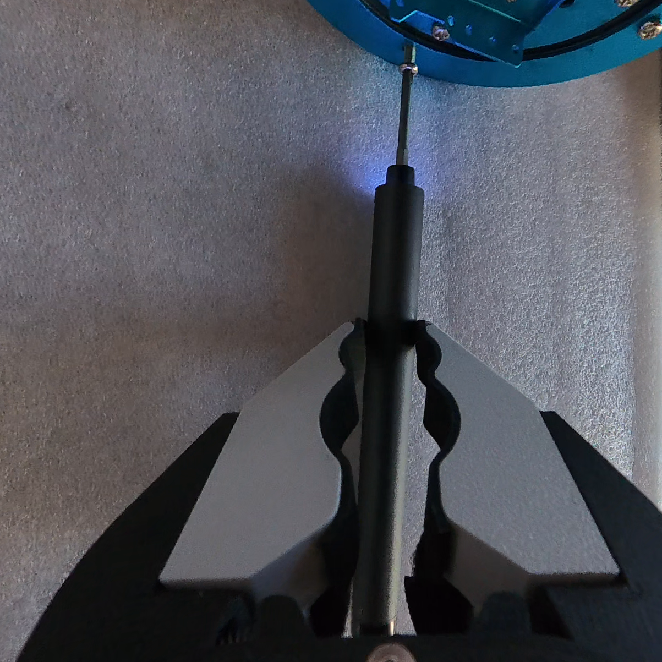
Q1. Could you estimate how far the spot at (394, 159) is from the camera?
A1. Around 6 inches.

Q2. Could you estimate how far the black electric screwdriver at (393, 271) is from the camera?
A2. Around 6 inches.

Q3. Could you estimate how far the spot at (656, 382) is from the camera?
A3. Around 7 inches.

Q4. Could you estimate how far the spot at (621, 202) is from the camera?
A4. Around 7 inches.

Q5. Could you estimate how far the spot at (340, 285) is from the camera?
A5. Around 6 inches.

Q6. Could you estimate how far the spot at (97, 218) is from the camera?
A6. Around 6 inches.

